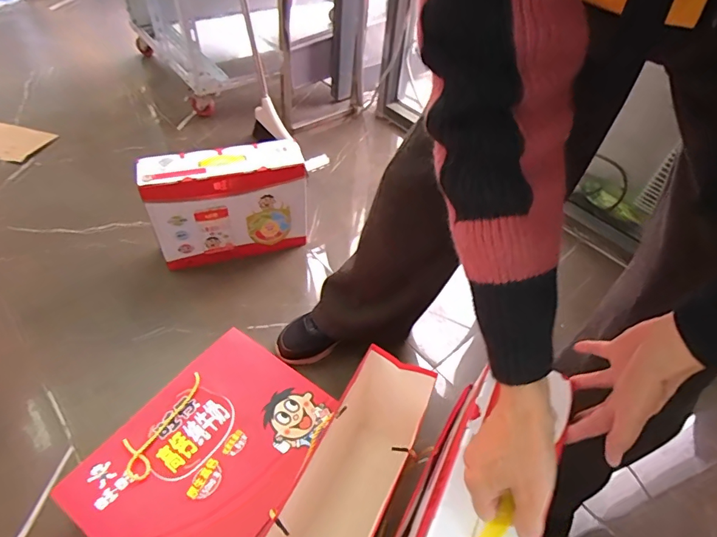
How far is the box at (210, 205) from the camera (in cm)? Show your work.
Endpoints: (139, 196), (307, 172)
True size ~ 38.6 cm
Size in the image = sqrt((307 - 139)**2 + (196 - 172)**2) = 170 px
Focal length ~ 450 px
Distance = focal length * true size / size in the image = 450 * 38.6 / 170 = 102.2 cm
